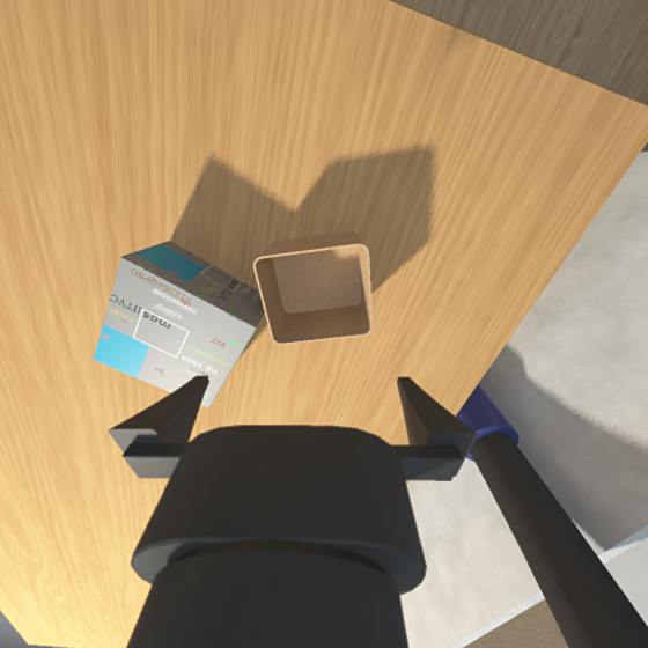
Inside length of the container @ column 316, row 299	9.9 centimetres
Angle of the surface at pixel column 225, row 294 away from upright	0°
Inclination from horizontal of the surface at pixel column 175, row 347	0°
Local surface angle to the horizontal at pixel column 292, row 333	90°
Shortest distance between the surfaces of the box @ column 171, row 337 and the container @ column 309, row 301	1.0 centimetres
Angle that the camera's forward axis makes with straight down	27°
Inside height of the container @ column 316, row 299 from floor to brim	7.3 centimetres
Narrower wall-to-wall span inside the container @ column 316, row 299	8.7 centimetres
